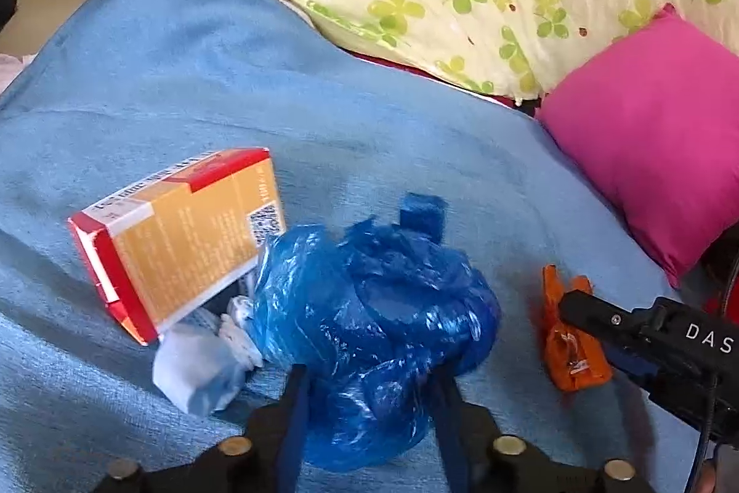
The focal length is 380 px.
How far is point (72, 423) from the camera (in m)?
0.102
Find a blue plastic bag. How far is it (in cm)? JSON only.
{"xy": [368, 323], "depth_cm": 10.8}
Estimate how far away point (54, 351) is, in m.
0.114
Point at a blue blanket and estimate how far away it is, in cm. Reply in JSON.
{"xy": [60, 410], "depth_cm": 10.2}
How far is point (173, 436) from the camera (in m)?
0.118
